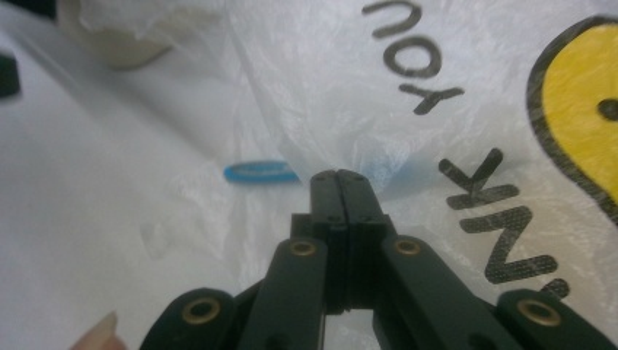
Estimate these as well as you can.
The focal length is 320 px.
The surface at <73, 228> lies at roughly 187 millimetres from the camera.
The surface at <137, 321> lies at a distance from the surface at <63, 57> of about 233 millimetres.
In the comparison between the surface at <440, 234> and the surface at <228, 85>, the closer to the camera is the surface at <440, 234>.
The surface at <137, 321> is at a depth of 161 millimetres.
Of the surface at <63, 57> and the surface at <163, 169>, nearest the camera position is the surface at <163, 169>.
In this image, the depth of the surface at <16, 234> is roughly 187 millimetres.
